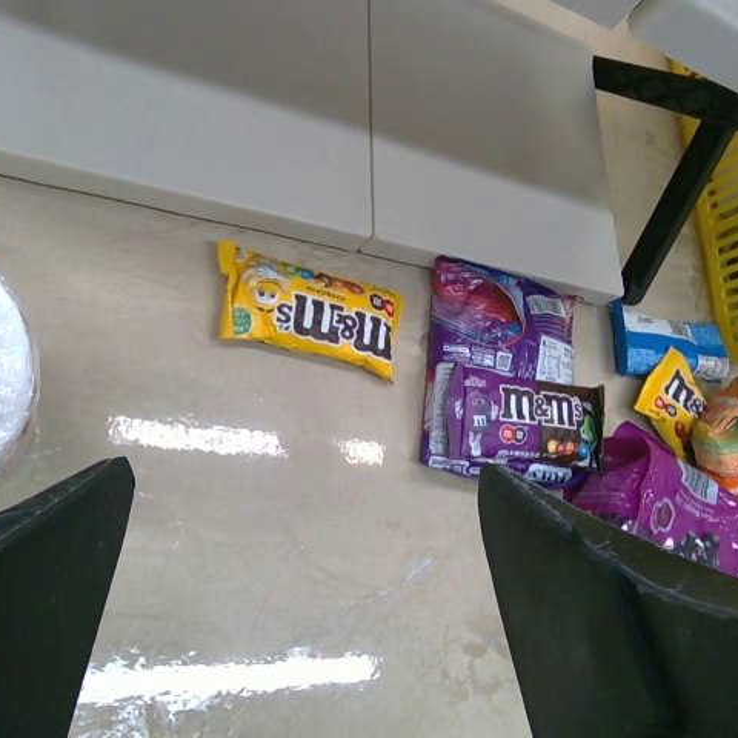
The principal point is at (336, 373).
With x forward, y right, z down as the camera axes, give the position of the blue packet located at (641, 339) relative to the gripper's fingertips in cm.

(34.0, 25.9, -5.3)

